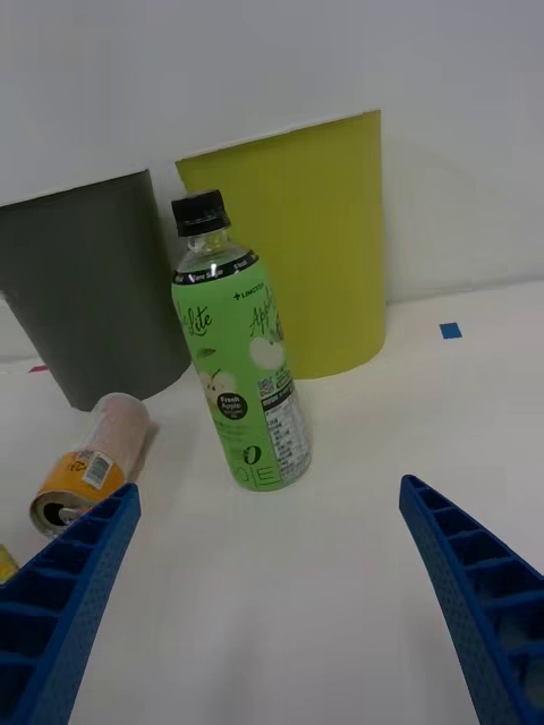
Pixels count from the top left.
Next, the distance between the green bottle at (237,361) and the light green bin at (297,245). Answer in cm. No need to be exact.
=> ~15 cm
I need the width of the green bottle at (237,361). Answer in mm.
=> It's about 59 mm across.
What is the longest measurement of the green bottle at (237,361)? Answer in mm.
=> 207 mm or so.
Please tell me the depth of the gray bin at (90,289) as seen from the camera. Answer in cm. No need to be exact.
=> The depth is 42 cm.
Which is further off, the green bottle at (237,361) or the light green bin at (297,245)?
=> I'd go with the light green bin.
